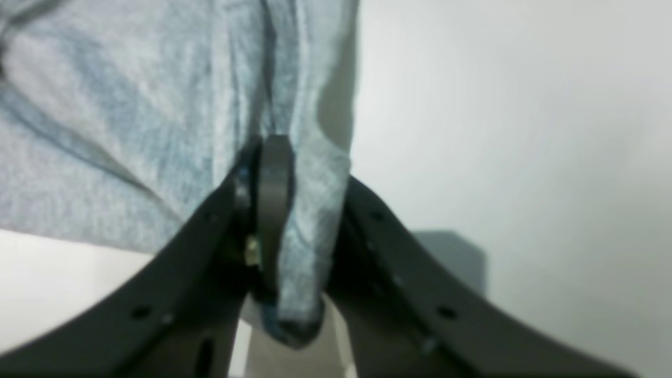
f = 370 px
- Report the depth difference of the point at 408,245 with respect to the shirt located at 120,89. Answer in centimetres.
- approx. -5.0 centimeters
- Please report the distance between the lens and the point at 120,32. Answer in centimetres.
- approx. 12.8 centimeters
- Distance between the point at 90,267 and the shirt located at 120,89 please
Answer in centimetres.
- approx. 6.7 centimeters
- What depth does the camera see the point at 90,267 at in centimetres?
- approx. 13.2 centimeters
